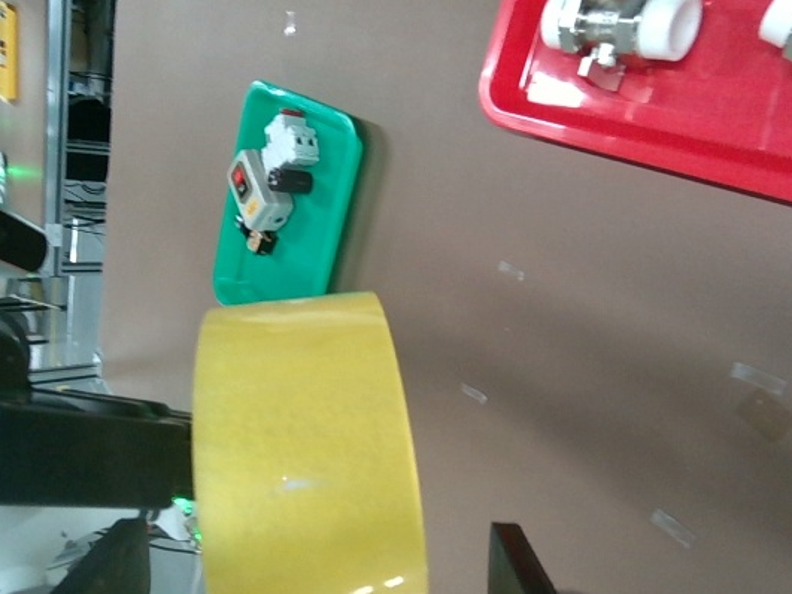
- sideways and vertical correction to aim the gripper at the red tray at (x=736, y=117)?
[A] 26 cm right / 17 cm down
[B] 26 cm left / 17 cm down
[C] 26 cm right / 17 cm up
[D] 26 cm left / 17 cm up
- [C] 26 cm right / 17 cm up
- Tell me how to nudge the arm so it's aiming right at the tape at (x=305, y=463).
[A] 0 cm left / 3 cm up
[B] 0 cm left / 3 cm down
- [A] 0 cm left / 3 cm up
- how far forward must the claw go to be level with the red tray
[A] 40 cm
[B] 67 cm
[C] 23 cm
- [C] 23 cm
